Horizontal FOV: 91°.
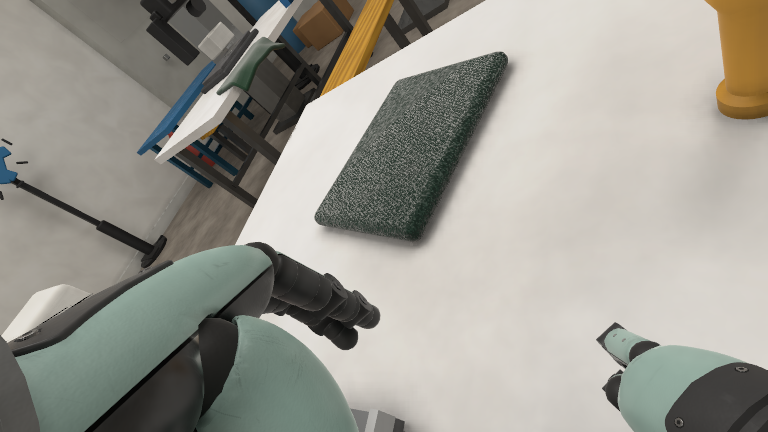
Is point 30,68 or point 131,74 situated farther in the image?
point 131,74

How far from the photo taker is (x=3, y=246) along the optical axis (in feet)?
11.561

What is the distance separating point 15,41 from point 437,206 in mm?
5397

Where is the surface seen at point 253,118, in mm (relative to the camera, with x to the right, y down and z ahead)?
(-1711, -1278, 4961)

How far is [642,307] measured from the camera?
0.971 feet

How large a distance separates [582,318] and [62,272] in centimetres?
490.1

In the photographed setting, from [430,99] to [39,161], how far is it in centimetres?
481.4

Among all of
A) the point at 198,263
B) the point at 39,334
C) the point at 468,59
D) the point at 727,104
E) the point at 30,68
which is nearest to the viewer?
the point at 39,334

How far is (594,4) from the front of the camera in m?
0.544

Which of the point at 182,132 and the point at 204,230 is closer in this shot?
the point at 182,132

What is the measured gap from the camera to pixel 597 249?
1.128 feet

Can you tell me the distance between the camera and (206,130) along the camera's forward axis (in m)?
2.183

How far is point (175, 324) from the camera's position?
6.6cm

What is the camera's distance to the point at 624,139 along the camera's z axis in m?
0.390

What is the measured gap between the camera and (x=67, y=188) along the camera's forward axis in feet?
13.018

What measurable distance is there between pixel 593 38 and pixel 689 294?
374mm

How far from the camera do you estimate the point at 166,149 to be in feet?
8.198

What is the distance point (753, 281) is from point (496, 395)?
0.204m

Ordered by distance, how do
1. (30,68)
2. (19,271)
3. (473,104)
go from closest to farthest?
(473,104) → (19,271) → (30,68)

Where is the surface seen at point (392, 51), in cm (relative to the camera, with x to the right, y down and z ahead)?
(7.2, -138.7, 319.0)

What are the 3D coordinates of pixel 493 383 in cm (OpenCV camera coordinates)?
(9.7, 14.8, 33.5)

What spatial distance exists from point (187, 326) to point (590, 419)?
309mm
